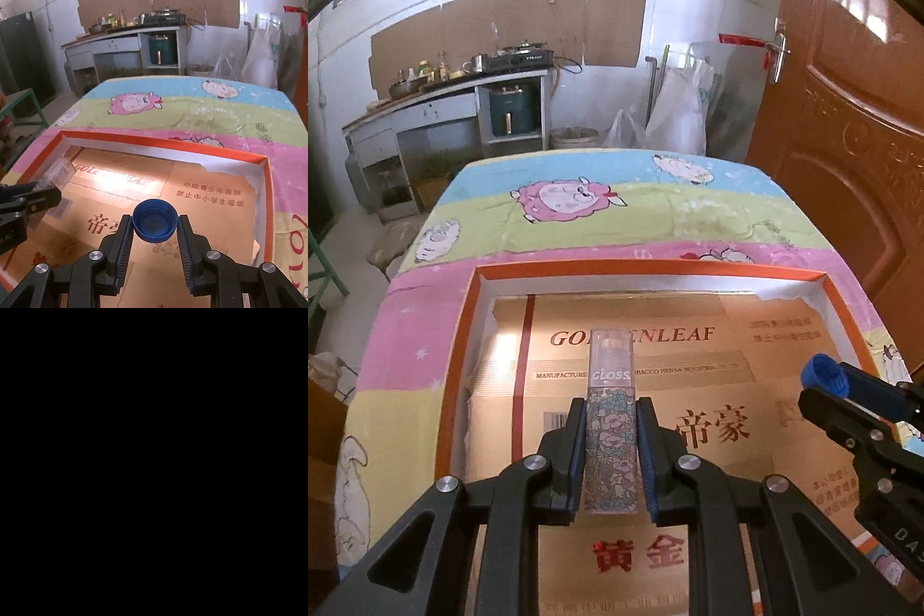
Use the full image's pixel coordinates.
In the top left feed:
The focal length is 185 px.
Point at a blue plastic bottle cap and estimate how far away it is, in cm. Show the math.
Pixel: (155, 221)
Edges: (155, 198), (155, 243)
Span in pixels = 243 − 198 = 45 px
Physical span ≈ 3.0 cm
Depth = focal length × physical span / span in pixels = 185 × 3.0 / 45 = 12.3 cm
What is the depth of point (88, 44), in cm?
131.6
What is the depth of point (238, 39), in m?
1.29
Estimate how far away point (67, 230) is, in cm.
17.6
